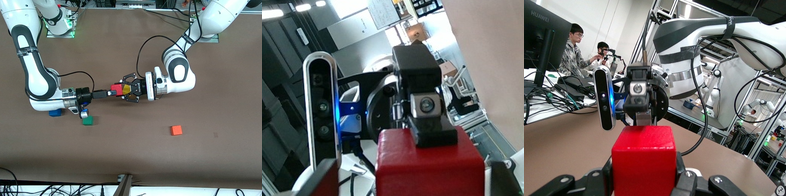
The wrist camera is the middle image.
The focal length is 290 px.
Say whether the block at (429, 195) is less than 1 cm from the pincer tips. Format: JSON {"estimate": false}
